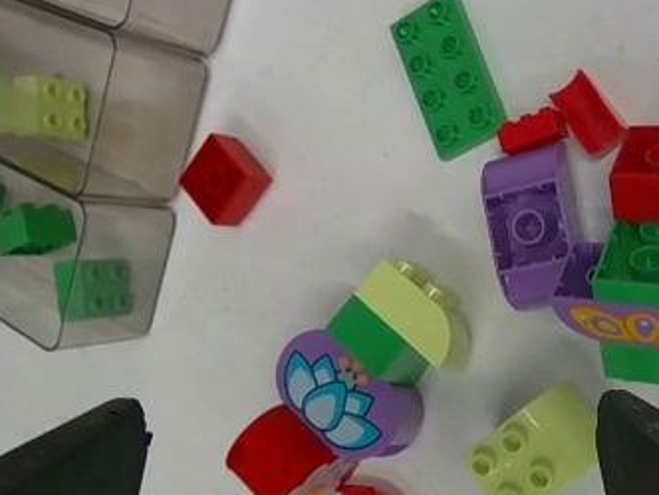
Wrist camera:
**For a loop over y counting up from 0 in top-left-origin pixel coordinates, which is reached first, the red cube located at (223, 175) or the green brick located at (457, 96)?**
the green brick

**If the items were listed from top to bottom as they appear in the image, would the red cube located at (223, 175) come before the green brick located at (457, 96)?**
no

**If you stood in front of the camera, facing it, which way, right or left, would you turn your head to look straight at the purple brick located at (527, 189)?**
left

